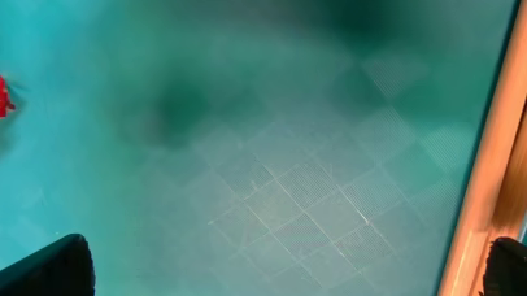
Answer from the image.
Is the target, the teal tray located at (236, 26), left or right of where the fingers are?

left

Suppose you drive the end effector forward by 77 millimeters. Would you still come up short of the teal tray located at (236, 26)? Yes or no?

no

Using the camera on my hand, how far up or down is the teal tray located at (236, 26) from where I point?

up 45 millimeters

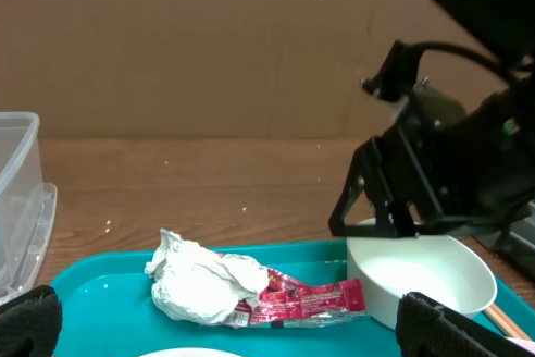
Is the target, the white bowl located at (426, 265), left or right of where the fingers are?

right

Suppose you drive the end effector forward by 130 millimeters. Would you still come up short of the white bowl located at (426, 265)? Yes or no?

yes

